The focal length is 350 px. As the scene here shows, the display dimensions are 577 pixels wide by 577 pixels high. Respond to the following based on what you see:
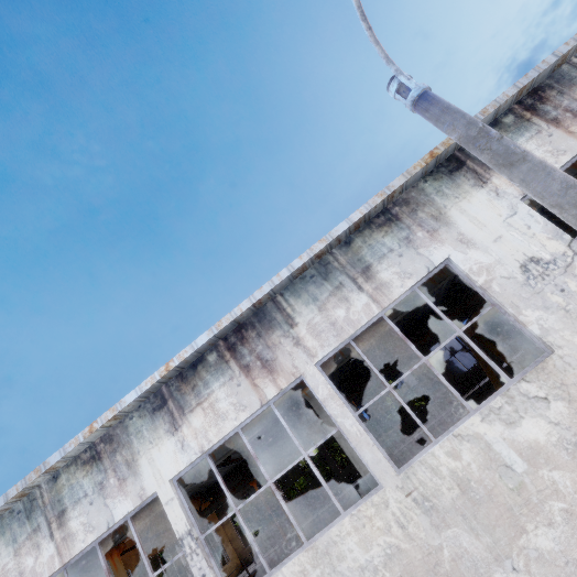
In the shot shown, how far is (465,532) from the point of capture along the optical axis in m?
6.05

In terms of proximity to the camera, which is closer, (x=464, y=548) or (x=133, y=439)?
(x=464, y=548)

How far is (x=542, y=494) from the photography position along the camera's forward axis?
597cm

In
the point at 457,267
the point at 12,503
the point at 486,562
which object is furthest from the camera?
the point at 12,503

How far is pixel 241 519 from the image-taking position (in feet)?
23.4

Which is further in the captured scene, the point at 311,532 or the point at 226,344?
the point at 311,532

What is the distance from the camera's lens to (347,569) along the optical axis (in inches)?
247

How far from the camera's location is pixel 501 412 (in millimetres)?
6516

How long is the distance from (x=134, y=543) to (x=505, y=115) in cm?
2257

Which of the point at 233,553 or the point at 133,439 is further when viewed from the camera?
the point at 233,553

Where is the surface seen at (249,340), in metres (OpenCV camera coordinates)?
(-0.93, 1.25, 8.24)

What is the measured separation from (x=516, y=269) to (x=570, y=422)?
296 centimetres

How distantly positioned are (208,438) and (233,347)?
2.07 metres

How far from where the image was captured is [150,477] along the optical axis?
7.75 m

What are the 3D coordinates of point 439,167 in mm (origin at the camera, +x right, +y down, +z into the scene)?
(3593, -2851, 8503)

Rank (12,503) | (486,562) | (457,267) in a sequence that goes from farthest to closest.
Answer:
1. (12,503)
2. (457,267)
3. (486,562)

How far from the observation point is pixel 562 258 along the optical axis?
715 cm

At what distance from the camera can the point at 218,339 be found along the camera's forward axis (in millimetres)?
8375

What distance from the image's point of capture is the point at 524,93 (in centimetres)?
849

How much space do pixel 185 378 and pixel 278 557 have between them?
20.8 metres

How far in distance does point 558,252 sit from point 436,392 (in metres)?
18.4

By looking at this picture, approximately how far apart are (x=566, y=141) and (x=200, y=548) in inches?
460

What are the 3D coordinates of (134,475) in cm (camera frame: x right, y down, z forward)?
(-349, 425, 785)
